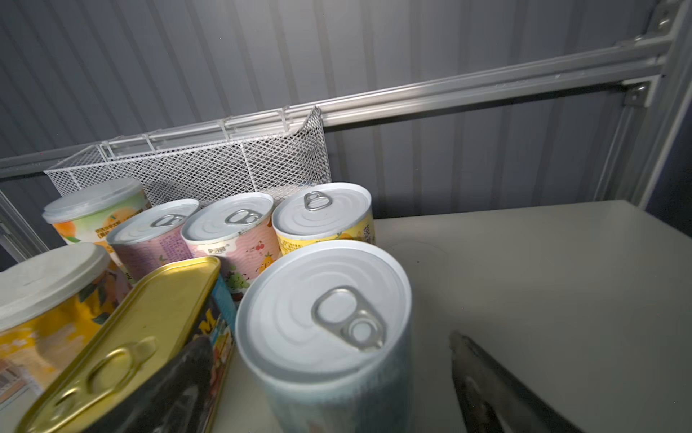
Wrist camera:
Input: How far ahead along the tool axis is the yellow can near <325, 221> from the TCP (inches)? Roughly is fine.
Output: 3 in.
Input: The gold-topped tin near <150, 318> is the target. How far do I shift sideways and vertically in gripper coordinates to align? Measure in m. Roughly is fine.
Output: 0.10 m left / 0.02 m down.
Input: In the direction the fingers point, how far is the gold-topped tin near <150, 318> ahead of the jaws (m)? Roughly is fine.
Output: 0.03 m.
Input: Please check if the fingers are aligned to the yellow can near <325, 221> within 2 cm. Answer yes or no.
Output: Yes.
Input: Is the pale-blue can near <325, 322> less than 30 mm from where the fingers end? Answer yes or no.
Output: Yes.
